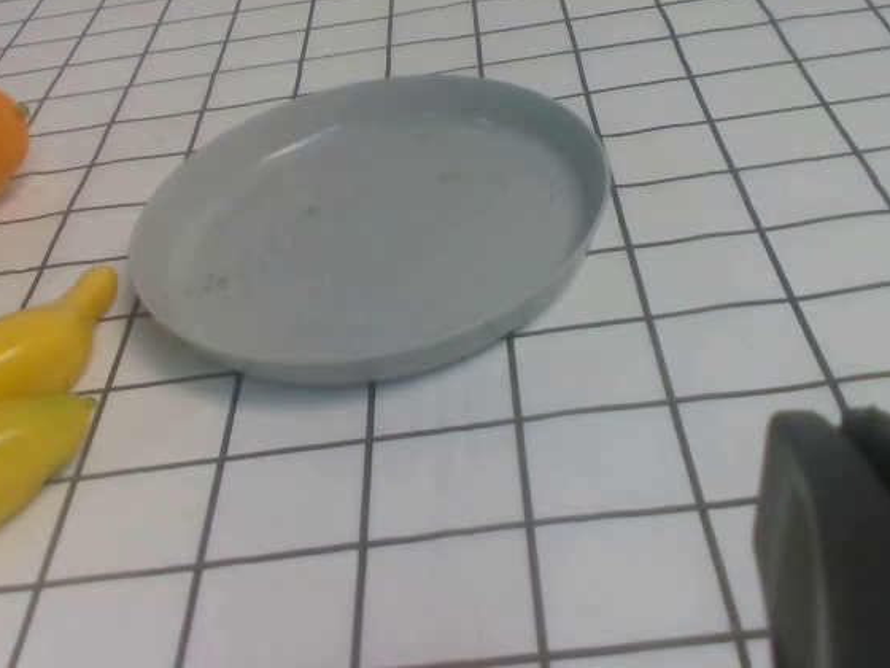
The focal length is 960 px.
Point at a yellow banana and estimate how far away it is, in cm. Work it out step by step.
Location: (30, 350)
Edges: (24, 310), (65, 390)
Size in the image = sqrt((65 - 24)**2 + (390 - 310)**2) = 90 px
Physical size ~ 3.1 cm
Depth = focal length * physical size / size in the image = 960 * 3.1 / 90 = 33.1 cm
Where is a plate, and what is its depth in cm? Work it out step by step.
Location: (372, 229)
Edges: (134, 278), (608, 183)
Size in the image = sqrt((608 - 134)**2 + (278 - 183)**2) = 483 px
Physical size ~ 18.7 cm
Depth = focal length * physical size / size in the image = 960 * 18.7 / 483 = 37.2 cm
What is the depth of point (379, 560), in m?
0.275
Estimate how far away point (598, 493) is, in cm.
28.3
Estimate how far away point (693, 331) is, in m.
0.329
